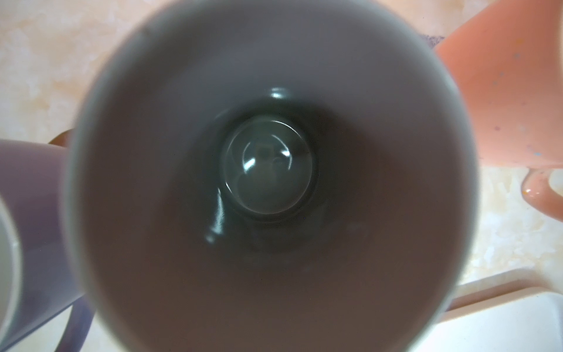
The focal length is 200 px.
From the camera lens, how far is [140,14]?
15.6cm

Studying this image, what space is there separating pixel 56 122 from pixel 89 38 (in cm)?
6.8

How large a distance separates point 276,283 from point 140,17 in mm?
205

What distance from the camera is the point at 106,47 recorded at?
0.156 meters

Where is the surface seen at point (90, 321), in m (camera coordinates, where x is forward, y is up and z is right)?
(0.127, -0.090, -0.120)

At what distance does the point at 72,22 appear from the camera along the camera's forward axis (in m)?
0.154

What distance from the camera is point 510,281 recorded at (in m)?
0.178

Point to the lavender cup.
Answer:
(33, 213)

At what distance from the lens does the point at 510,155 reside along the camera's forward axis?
10.1 cm

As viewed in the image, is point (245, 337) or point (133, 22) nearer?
point (245, 337)

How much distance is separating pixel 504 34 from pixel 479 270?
0.608 feet

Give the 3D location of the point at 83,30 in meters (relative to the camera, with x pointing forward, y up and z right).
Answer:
(0.155, 0.104, -0.153)

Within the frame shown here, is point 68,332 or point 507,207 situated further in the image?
point 507,207

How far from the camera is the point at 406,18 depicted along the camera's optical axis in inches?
6.51

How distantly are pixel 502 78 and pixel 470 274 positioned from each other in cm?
17.0

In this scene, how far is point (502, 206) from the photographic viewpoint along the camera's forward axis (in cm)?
17.5

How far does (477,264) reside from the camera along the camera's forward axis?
17.6 centimetres
